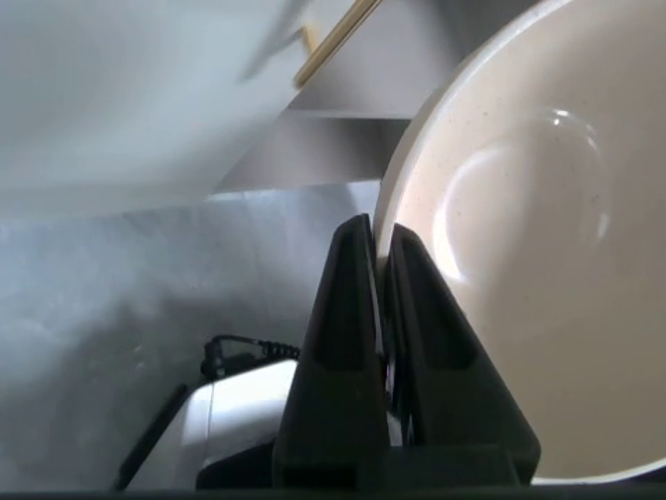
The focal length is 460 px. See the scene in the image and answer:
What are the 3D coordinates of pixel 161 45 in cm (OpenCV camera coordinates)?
(-11.6, -13.9, 31.1)

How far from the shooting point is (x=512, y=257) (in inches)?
7.15

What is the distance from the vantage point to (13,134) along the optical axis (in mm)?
391

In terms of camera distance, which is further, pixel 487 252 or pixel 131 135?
pixel 131 135

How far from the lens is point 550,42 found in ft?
0.460

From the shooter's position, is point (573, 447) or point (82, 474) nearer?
point (573, 447)

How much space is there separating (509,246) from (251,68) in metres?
0.271

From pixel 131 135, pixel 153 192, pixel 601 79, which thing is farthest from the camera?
pixel 153 192

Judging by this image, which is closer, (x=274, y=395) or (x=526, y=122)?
(x=526, y=122)

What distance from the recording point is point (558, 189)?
0.582ft

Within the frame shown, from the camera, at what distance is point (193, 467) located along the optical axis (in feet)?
1.763

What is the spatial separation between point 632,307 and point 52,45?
0.352m

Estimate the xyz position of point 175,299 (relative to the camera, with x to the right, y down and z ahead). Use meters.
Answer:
(-0.269, 0.085, 0.778)

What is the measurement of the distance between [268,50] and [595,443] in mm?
320

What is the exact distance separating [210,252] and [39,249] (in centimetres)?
25.9

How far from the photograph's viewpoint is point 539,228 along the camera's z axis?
0.181 metres

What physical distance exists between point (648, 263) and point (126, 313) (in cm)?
72.7

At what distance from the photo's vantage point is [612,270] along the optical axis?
0.603ft

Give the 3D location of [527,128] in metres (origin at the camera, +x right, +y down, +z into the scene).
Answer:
(0.072, -0.045, 0.165)

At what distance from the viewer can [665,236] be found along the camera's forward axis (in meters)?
0.177

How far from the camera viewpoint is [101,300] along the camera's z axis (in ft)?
2.355

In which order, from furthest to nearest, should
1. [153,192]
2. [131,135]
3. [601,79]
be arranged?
1. [153,192]
2. [131,135]
3. [601,79]

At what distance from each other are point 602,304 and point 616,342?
0.016m
